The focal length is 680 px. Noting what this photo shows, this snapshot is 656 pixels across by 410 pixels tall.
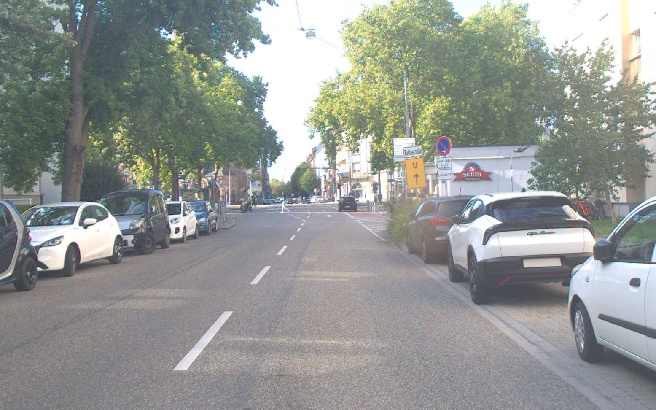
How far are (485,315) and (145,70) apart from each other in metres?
23.2

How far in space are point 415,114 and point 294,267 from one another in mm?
46198

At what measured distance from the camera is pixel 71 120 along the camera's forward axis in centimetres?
2652

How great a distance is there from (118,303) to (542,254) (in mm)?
6081

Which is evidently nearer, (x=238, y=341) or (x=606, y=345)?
(x=606, y=345)

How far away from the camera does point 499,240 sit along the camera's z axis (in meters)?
9.32

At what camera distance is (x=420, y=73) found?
53766 millimetres

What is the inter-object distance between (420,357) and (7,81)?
11.9 meters

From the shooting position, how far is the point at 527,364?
6506 millimetres

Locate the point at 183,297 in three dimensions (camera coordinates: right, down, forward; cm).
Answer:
(-226, 137, 1071)

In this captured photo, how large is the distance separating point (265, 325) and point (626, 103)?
1896cm

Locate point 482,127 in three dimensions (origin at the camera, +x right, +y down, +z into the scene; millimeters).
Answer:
(12500, -5988, 54757)

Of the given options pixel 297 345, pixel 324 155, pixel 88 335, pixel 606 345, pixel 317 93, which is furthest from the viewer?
pixel 324 155

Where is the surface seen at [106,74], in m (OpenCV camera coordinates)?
(-8.88, -4.97, 27.44)

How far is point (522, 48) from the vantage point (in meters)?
55.9

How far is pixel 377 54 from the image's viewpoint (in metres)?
54.1

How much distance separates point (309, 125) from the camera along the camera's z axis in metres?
66.8

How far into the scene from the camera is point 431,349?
23.1 ft

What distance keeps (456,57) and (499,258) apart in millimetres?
45047

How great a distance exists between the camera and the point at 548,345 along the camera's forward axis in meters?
7.10

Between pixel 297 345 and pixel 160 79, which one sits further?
pixel 160 79

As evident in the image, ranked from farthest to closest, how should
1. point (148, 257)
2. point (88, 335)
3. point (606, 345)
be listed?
point (148, 257) > point (88, 335) > point (606, 345)
